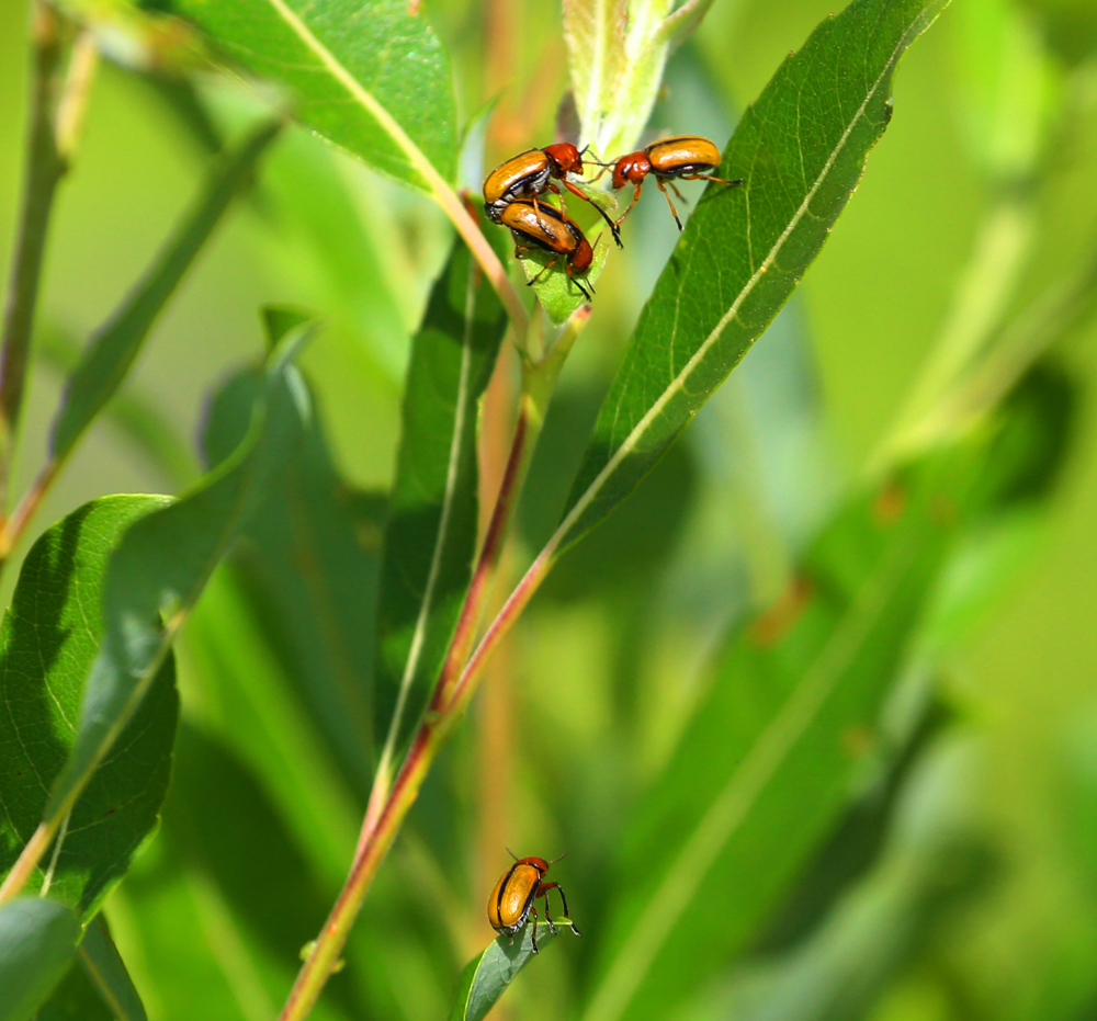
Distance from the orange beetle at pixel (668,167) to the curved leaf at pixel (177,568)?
The Euclidean distance from the curved leaf at pixel (177,568) to the orange beetle at pixel (668,167) measures 4.0 centimetres.

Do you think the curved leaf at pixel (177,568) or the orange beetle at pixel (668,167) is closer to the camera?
Measured from the camera, the closer of the curved leaf at pixel (177,568) and the orange beetle at pixel (668,167) is the curved leaf.

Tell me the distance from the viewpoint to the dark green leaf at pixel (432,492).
The scene depth at the dark green leaf at pixel (432,492) is 10.5 centimetres.

